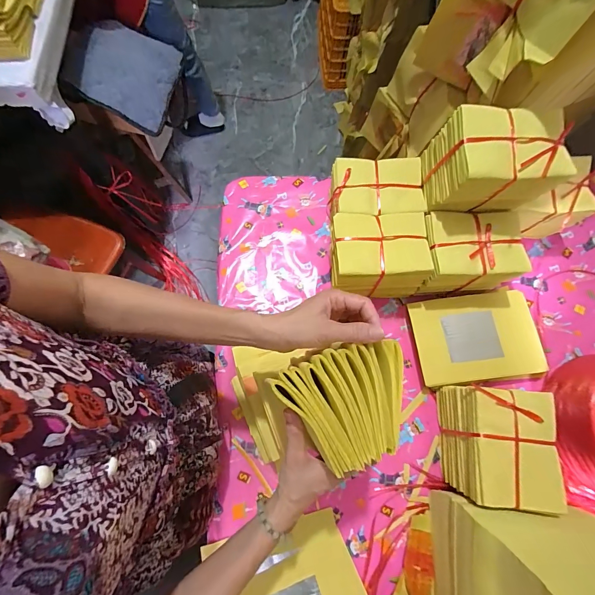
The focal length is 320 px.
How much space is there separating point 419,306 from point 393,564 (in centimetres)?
44.6

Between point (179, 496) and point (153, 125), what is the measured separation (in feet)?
3.453

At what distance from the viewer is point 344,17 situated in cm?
139.5

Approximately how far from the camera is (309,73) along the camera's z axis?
1680mm

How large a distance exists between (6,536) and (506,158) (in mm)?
641

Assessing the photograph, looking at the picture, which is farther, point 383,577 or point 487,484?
point 383,577

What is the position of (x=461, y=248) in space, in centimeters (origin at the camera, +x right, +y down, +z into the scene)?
(28.7, -8.6, 55.5)

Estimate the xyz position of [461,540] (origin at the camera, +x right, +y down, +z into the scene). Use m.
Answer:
(0.230, 0.340, 0.445)

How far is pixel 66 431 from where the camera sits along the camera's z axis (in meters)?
0.206

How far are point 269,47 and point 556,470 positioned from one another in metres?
2.080

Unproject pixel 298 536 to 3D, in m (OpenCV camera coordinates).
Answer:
(0.001, 0.408, 0.542)

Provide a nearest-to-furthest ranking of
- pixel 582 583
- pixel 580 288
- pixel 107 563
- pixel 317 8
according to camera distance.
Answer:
pixel 107 563 → pixel 582 583 → pixel 580 288 → pixel 317 8

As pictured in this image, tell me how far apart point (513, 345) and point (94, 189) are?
1.330 m

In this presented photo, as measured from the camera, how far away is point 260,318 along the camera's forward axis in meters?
0.345

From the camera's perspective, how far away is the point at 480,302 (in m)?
0.631

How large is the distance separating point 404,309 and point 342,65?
1.472 meters

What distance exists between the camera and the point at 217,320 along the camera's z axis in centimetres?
34.8

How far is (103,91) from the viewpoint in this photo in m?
0.931

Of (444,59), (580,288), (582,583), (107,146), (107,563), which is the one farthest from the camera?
(107,146)

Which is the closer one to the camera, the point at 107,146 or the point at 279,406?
the point at 279,406

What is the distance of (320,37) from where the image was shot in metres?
1.808

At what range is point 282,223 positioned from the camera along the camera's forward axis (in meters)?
0.707

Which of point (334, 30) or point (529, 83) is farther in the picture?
point (334, 30)
